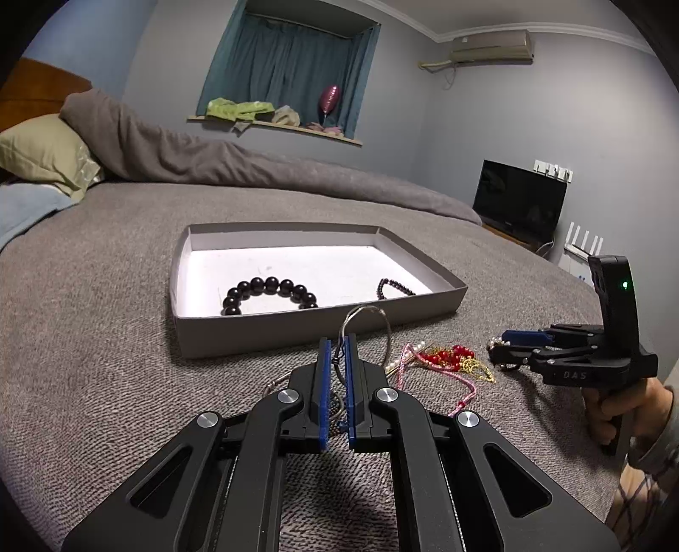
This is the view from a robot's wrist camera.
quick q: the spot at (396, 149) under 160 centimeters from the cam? no
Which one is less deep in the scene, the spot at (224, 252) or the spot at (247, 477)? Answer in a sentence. The spot at (247, 477) is closer.
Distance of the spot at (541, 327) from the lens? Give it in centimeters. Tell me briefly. Around 27.5 centimeters.
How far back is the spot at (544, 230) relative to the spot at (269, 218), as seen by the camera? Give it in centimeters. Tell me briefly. Roughly 75.8 centimeters farther from the camera.
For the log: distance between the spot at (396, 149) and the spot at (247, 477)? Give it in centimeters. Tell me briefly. Approximately 283.6 centimeters.
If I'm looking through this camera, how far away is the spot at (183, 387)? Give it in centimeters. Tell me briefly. 12.7 centimeters.
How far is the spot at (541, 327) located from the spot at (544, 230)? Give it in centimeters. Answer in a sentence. My estimate is 146.7 centimeters.
